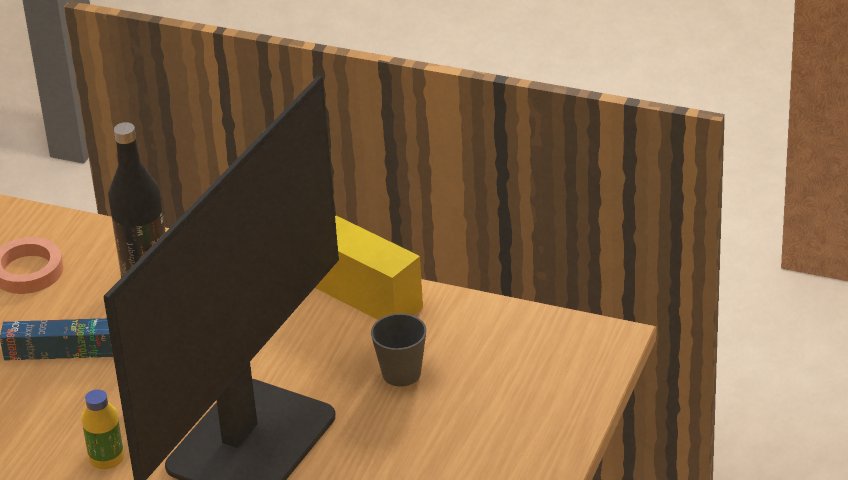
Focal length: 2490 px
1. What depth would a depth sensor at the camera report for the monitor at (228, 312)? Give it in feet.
around 11 feet
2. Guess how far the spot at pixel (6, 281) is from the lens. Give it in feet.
around 12 feet
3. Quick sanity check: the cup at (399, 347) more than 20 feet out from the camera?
no
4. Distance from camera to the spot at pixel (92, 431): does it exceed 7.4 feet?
yes
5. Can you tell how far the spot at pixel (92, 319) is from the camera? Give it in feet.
around 12 feet
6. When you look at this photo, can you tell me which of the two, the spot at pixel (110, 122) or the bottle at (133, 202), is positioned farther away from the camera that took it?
the spot at pixel (110, 122)
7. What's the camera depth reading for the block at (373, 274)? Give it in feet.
around 12 feet
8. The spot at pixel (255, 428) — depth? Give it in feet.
around 12 feet
